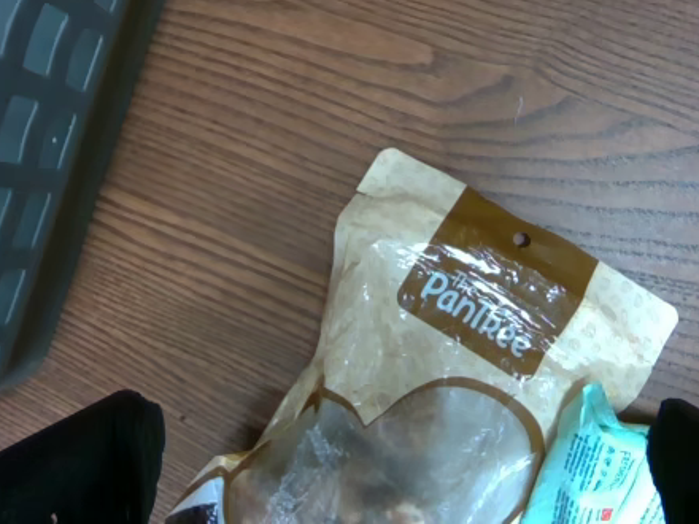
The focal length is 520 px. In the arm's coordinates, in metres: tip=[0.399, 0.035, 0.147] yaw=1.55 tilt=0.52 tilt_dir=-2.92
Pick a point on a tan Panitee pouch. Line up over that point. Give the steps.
Tan Panitee pouch: pixel (482, 318)
Spot straight below the gripper: (437, 331)
Gap right in the picture ≈ 0.019 m
Gap up in the picture ≈ 0.005 m
Picture right, in the arm's axes = (cos(yaw), sin(yaw)) = (cos(1.55), sin(1.55)) = (0.021, 1.000)
Picture up, in the arm's axes = (-sin(yaw), cos(yaw)) = (-1.000, 0.021)
Move = gap right · picture right + gap up · picture up = 0.019 · (0.021, 1.000) + 0.005 · (-1.000, 0.021) = (-0.005, 0.019) m
New position = tip + move = (0.399, 0.035) + (-0.005, 0.019) = (0.394, 0.054) m
Length of the move = √((-0.005)² + 0.019²) = 0.01965 m
Already lined up (within 0.02 m)? 0.01965 < 0.02, so yes
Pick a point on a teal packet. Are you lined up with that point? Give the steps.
Teal packet: pixel (594, 486)
Spot straight below the gripper: (437, 331)
Gap right in the picture ≈ 0.063 m
Gap up in the picture ≈ -0.060 m
Picture right, in the arm's axes = (cos(yaw), sin(yaw)) = (cos(1.55), sin(1.55)) = (0.021, 1.000)
Picture up, in the arm's axes = (-sin(yaw), cos(yaw)) = (-1.000, 0.021)
Move = gap right · picture right + gap up · picture up = 0.063 · (0.021, 1.000) + (-0.060) · (-1.000, 0.021) = (0.061, 0.062) m
New position = tip + move = (0.399, 0.035) + (0.061, 0.062) = (0.460, 0.097) m
Length of the move = √(0.061² + 0.062²) = 0.087 m
Lined up (within 0.02 m)? 0.087 ≥ 0.02, so no
